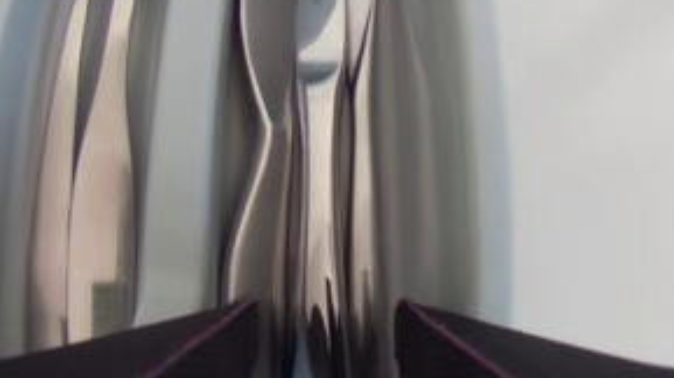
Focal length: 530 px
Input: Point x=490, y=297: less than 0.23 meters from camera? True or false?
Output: True
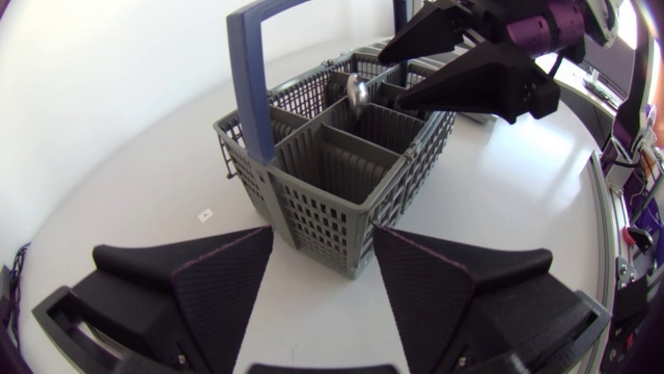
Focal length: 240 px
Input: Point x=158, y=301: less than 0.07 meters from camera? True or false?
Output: True
